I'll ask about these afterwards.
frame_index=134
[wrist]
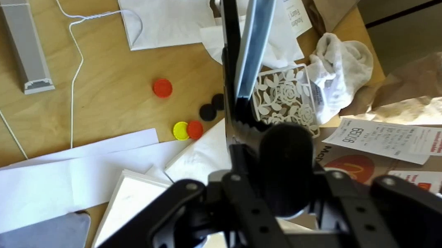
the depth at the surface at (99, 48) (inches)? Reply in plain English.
Its depth is about 17.5 inches.
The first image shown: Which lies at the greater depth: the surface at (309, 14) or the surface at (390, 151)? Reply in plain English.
The surface at (309, 14) is more distant.
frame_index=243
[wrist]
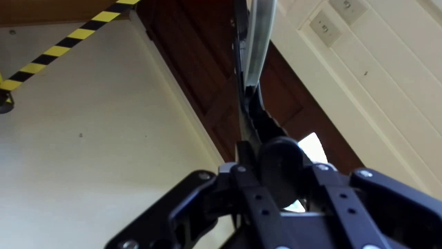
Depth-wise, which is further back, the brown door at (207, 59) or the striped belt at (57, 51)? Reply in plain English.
Looks like the brown door.
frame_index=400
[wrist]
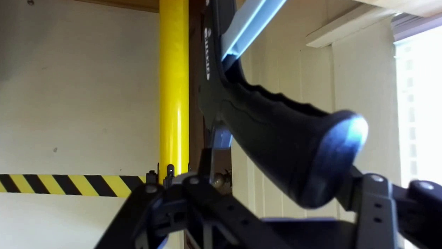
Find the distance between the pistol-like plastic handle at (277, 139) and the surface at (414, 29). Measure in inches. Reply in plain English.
Straight line: 12.2 inches.
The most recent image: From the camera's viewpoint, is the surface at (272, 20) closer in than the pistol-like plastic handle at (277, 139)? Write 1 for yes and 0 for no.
0
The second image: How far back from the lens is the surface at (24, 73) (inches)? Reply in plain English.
I'd estimate 33.5 inches.
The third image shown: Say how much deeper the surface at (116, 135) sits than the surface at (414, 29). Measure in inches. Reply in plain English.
Something like 52.1 inches.
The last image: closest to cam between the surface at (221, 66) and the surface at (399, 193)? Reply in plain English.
I'd say the surface at (399, 193).
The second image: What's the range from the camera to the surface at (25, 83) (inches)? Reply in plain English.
The depth is 61.3 inches.
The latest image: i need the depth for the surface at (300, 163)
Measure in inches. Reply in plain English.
I'd estimate 4.0 inches.
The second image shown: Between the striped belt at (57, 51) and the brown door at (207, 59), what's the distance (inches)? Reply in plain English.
Approximately 33.5 inches.
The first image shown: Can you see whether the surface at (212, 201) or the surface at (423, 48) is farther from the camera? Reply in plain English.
I'd go with the surface at (423, 48).
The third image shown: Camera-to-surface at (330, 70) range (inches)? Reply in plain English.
The camera is 18.7 inches from the surface at (330, 70).
